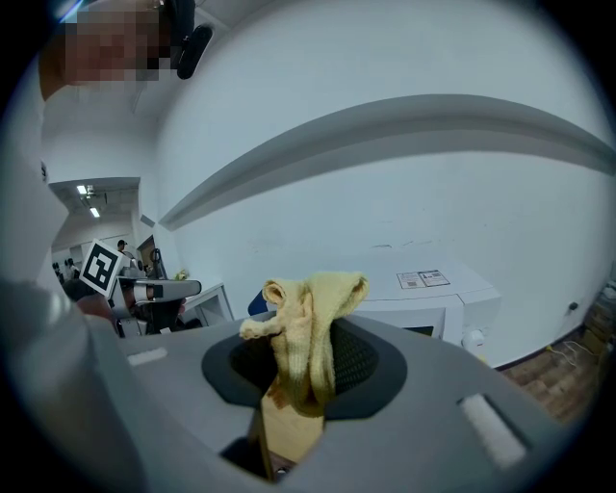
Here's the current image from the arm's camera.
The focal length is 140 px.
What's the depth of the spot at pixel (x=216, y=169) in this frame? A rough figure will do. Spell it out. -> sixty-six centimetres
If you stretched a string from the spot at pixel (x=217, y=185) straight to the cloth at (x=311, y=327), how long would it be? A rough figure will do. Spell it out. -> one hundred eight centimetres
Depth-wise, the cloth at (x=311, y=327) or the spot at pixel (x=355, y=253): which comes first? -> the cloth at (x=311, y=327)
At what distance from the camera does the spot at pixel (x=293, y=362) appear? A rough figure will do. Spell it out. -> seven centimetres
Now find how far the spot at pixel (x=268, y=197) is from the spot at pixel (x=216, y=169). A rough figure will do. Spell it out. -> thirty-three centimetres
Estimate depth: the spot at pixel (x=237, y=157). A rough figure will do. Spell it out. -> fifty-eight centimetres
